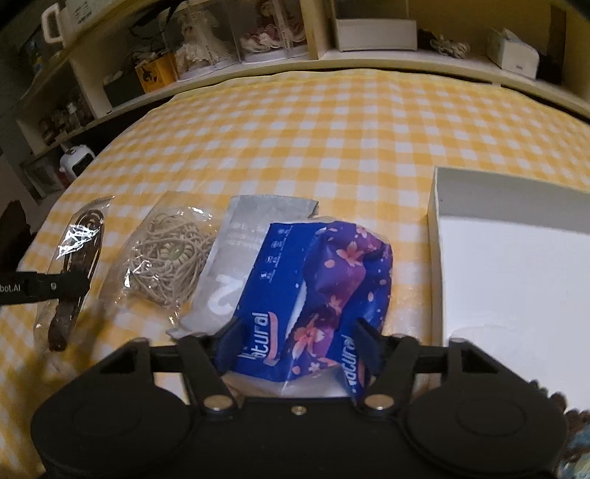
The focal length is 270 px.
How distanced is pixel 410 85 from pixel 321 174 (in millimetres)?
258

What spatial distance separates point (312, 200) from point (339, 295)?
0.12 meters

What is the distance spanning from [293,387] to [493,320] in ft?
0.47

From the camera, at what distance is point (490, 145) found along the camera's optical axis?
254 millimetres

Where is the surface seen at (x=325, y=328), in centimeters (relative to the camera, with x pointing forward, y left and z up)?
(12.9, -1.1, -3.5)

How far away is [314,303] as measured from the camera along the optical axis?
0.13m

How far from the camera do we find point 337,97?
34.9 cm

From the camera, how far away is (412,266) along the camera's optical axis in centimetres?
19.5

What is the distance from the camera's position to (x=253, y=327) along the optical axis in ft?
0.42

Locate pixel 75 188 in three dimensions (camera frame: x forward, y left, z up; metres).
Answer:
(0.334, 0.382, 0.112)

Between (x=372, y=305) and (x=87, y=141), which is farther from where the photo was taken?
(x=87, y=141)

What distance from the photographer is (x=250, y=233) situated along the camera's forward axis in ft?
0.69

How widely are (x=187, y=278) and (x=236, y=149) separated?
184mm

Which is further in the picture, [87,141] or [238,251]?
[87,141]

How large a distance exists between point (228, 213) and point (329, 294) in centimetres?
13.8

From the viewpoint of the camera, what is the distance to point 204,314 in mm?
173

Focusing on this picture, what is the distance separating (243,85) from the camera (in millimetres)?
442

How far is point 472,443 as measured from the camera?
1.43 inches

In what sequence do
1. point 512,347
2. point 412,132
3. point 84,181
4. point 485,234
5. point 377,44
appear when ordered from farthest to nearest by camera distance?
point 377,44 → point 84,181 → point 412,132 → point 485,234 → point 512,347

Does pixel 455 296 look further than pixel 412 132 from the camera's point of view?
No

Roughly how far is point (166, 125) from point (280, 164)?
0.896 ft

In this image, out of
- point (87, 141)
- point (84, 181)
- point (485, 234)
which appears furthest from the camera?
point (87, 141)

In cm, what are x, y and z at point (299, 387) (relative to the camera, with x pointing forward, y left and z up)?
(11.8, 0.1, -6.2)
